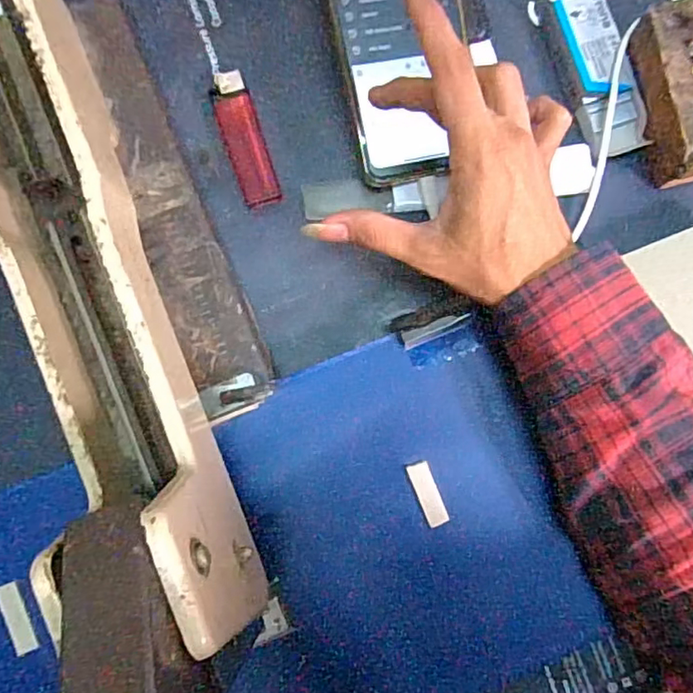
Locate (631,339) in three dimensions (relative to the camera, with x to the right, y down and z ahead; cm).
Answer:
(14.1, -0.3, 27.0)

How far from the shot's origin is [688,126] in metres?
0.320

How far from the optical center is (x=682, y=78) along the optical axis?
32.4cm

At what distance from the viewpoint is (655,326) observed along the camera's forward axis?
0.280 meters

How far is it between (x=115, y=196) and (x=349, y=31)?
161mm

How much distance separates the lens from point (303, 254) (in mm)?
362

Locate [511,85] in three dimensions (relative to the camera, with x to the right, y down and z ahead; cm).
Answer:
(8.5, -13.2, 29.2)

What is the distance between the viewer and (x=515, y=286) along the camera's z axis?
0.912 feet

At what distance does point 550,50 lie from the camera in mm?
367

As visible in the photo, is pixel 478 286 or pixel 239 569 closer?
pixel 239 569

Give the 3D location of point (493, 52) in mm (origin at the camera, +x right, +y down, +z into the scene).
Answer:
(95, -187, 369)

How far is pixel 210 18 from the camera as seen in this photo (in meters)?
0.379

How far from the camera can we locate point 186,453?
250 millimetres

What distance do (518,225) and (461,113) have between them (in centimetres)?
5.8

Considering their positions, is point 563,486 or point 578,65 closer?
point 563,486

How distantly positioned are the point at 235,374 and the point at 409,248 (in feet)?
0.396

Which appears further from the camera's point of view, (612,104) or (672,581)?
(612,104)

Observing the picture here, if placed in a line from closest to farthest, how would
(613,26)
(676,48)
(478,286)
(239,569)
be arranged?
(239,569), (478,286), (676,48), (613,26)

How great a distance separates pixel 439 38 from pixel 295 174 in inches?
5.11

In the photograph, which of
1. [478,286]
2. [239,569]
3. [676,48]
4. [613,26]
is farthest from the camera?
[613,26]

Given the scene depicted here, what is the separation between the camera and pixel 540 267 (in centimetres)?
27.6

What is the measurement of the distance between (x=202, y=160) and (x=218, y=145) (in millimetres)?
13

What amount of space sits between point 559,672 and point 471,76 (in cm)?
33.9
